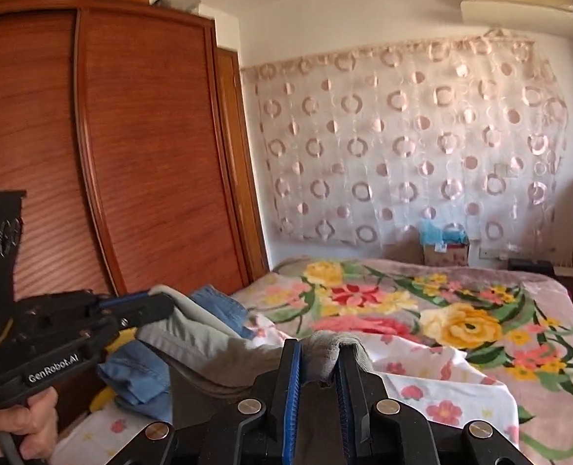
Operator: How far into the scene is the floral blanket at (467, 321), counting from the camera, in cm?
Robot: Close to 93.4 centimeters.
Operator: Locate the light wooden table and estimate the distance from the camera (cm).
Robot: I can't spot any light wooden table.
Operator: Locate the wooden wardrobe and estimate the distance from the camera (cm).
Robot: (74, 158), 78.2 centimeters
